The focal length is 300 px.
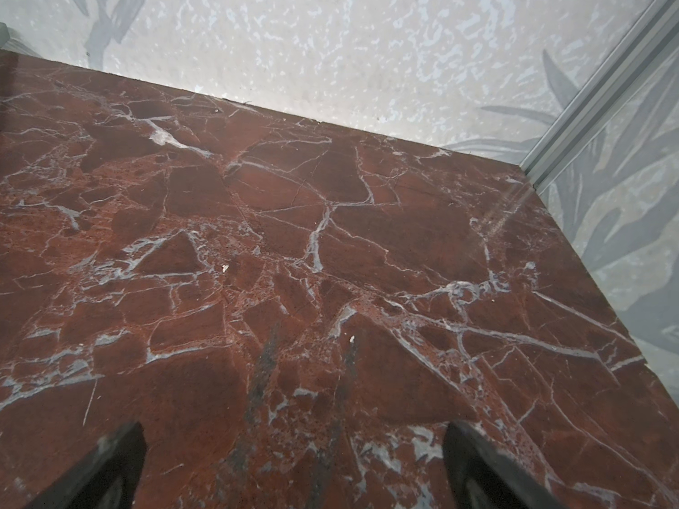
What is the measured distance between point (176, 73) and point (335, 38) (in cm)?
20.5

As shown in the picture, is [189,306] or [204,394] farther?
[189,306]

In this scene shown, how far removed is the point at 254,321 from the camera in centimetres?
19.8

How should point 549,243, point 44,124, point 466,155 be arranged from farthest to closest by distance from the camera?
point 466,155 > point 549,243 > point 44,124

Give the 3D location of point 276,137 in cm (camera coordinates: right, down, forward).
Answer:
(-7.3, -12.4, 34.4)

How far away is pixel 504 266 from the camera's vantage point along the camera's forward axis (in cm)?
31.5

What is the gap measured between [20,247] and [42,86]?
22.0cm

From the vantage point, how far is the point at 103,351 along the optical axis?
6.13 inches

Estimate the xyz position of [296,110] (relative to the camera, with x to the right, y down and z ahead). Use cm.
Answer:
(-6.2, -18.4, 41.7)

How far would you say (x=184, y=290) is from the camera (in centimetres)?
19.5

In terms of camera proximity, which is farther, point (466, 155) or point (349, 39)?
point (466, 155)

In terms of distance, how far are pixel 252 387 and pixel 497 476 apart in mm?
132

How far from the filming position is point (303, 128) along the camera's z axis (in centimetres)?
37.1

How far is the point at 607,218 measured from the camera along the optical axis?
397 millimetres

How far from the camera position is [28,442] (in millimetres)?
122

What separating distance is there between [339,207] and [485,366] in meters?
0.167

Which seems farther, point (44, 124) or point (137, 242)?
point (44, 124)

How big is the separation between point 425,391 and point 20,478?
21.8 cm

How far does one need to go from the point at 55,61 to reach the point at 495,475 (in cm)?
51.3

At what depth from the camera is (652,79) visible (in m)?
0.382

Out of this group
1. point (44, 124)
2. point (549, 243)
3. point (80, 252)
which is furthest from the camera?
point (549, 243)

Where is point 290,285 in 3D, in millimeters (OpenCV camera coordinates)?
(-38, 22, 226)

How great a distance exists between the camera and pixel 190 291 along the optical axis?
196 millimetres
